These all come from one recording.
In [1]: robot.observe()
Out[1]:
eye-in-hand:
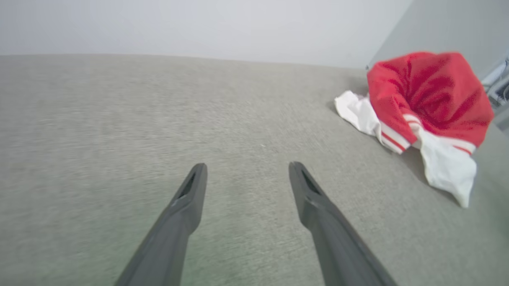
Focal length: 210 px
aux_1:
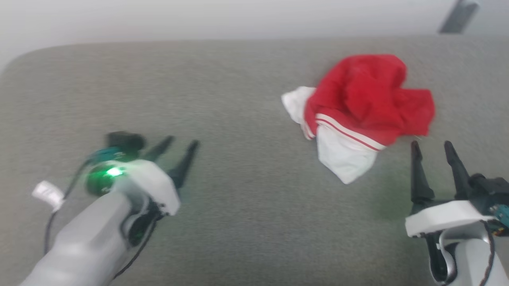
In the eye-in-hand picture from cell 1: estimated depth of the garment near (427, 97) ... 26.4cm
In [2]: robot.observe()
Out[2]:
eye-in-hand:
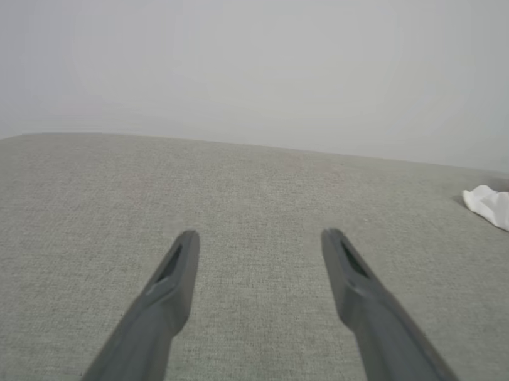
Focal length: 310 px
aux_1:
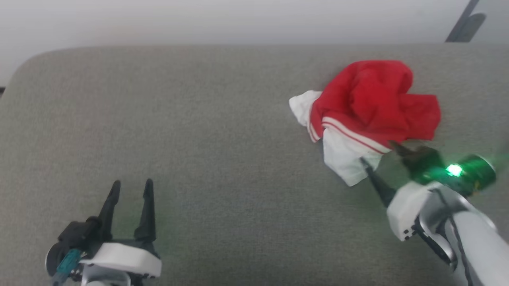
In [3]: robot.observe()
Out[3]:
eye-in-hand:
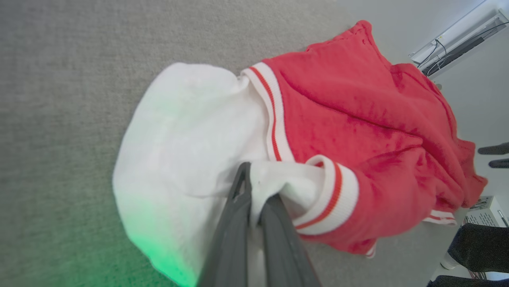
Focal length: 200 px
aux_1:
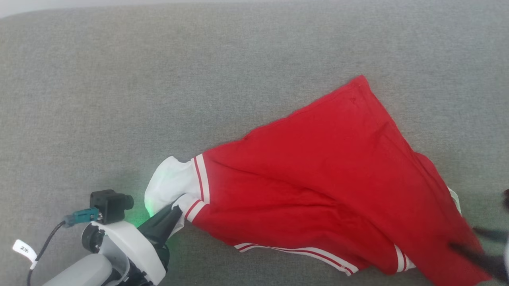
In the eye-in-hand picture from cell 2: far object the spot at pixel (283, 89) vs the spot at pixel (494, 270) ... the spot at pixel (283, 89)
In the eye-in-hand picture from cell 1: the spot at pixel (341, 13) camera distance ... 50.1cm
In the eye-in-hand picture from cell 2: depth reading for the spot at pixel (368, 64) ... 52.1cm
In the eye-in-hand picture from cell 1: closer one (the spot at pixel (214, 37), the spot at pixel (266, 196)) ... the spot at pixel (266, 196)
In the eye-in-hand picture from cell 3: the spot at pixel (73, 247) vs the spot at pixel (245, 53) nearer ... the spot at pixel (73, 247)
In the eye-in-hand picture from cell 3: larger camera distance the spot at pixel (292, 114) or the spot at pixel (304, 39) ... the spot at pixel (304, 39)
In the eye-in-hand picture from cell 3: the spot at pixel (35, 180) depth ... 6.8cm
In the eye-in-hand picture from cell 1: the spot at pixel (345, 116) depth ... 27.0cm
